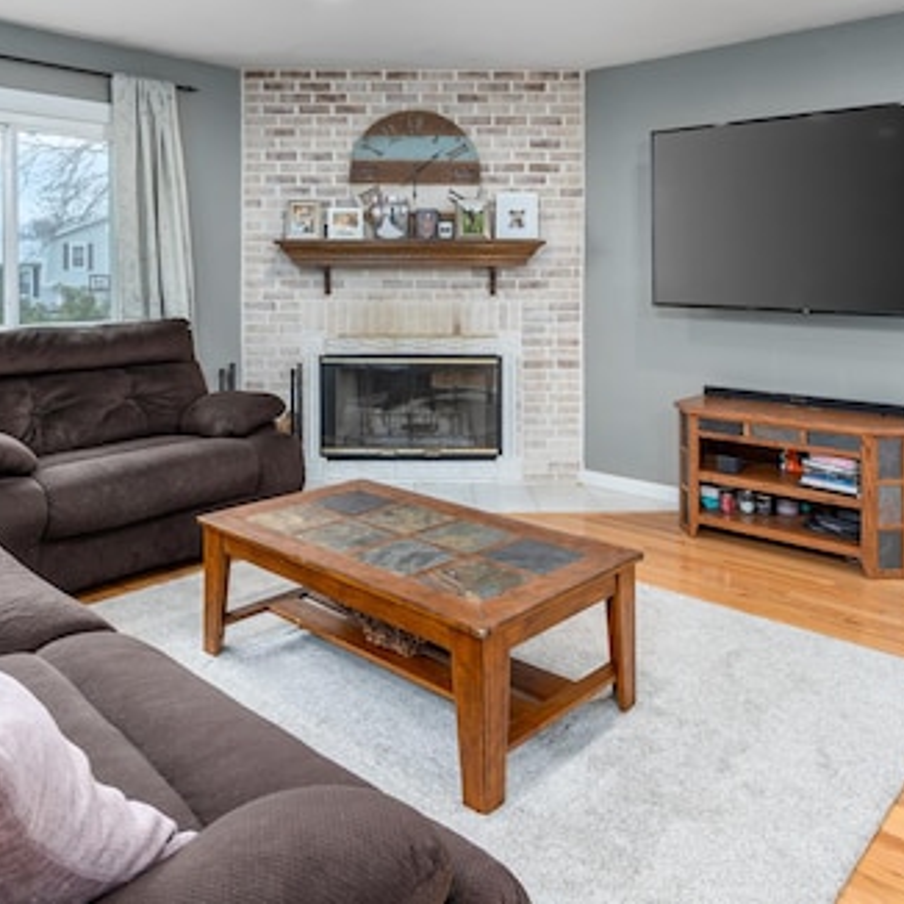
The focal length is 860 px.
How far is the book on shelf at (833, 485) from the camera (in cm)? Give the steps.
Edge pixels: (799, 478), (859, 489)
Actual size ≈ 26.2 cm
Apparent size = √((859 − 799)² + (489 − 478)²) = 61 px
Distance = focal length × actual size / apparent size = 860 × 26.2 / 61 = 369.4 cm
